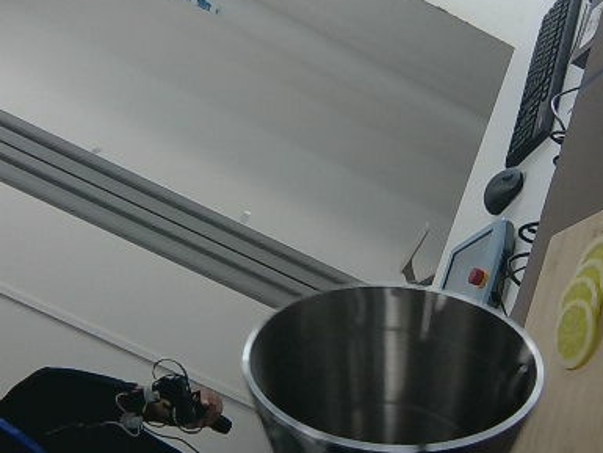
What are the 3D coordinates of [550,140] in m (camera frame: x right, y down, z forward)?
(0.431, -0.149, 1.243)

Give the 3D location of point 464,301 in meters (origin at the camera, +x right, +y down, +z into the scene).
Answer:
(0.037, 0.017, 0.166)

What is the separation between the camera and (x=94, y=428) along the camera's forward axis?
169.2cm

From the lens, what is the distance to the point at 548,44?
1.45m

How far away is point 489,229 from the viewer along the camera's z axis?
1235 millimetres

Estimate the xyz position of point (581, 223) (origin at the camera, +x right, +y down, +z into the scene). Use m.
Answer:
(0.272, -0.003, 0.698)

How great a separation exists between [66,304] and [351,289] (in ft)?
8.40

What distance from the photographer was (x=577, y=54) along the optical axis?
1.10 metres

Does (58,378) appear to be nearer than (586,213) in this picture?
No

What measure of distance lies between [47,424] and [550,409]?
4.540ft

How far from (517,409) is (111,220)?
610mm

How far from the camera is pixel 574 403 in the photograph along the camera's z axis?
567 millimetres

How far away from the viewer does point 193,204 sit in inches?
28.93

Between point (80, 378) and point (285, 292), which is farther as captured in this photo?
point (80, 378)

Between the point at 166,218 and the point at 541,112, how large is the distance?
2.735ft

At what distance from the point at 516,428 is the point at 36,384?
5.838ft

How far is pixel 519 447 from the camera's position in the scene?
616 millimetres

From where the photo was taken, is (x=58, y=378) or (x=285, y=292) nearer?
(x=285, y=292)

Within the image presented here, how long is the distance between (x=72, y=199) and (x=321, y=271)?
255mm

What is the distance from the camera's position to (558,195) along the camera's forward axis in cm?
83.2

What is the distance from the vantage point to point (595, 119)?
82.5cm
